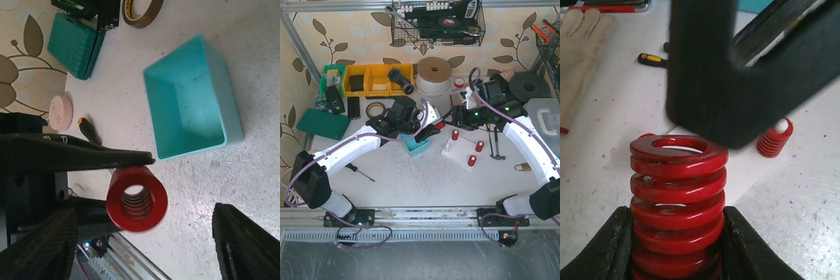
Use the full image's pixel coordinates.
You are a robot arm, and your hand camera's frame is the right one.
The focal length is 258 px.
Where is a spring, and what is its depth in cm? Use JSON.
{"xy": [677, 194], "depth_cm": 7.4}
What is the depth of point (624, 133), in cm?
36.1
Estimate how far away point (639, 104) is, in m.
0.38
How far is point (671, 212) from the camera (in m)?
0.07
